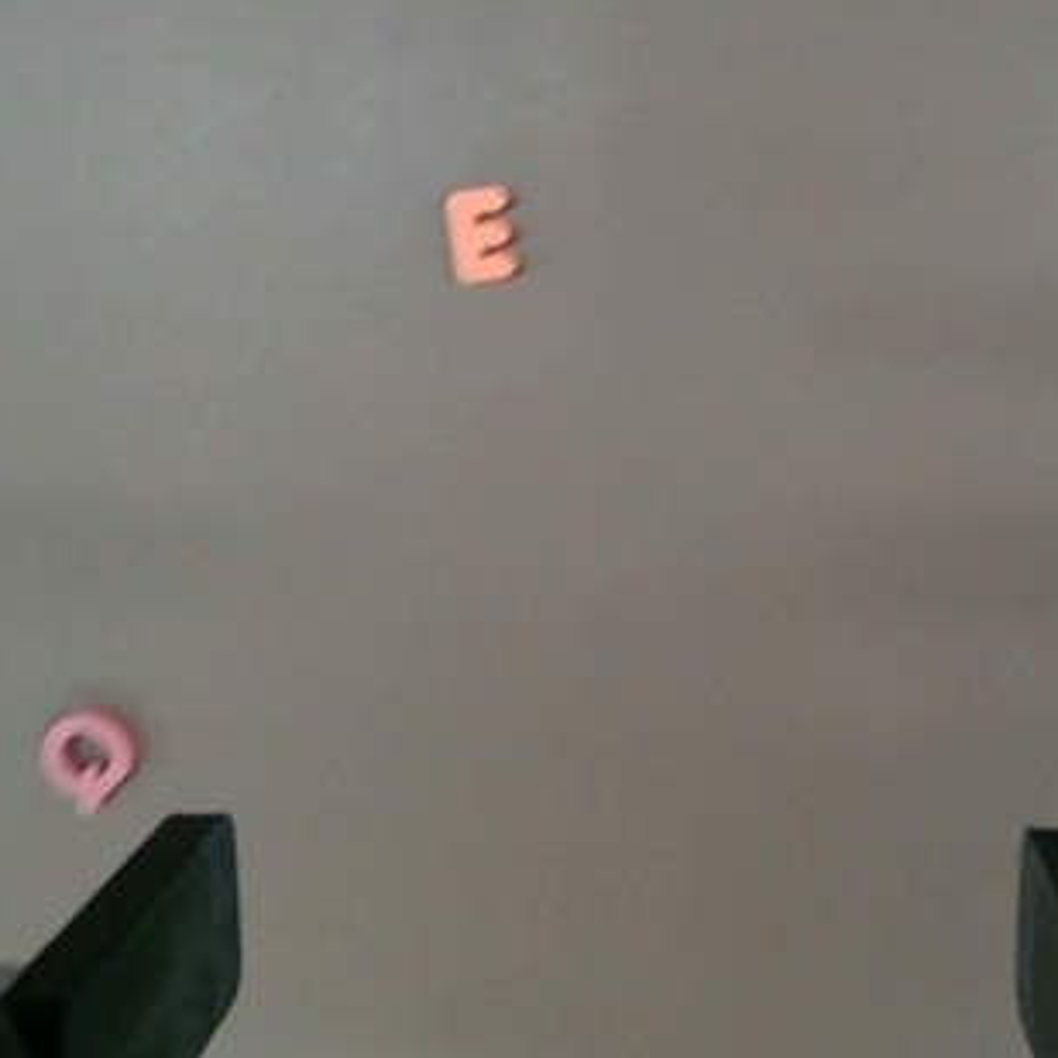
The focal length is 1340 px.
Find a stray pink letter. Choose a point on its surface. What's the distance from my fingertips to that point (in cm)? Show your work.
Where the fingertips would meet: at (631, 892), depth ≈ 16.4 cm
Stray pink letter: at (87, 757), depth ≈ 49.8 cm
Ahead = object depth - fingertip depth = 49.8 - 16.4 = 33.4 cm
Right of the fingertips ≈ -22.6 cm
Down from the fingertips ≈ 7.6 cm
Straight-line distance = √(ahead² + right² + down²) = √(33.4² + (-22.6)² + 7.6²) = 41.0 cm
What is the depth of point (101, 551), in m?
0.488
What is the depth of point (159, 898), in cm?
13.0
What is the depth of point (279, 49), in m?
0.464
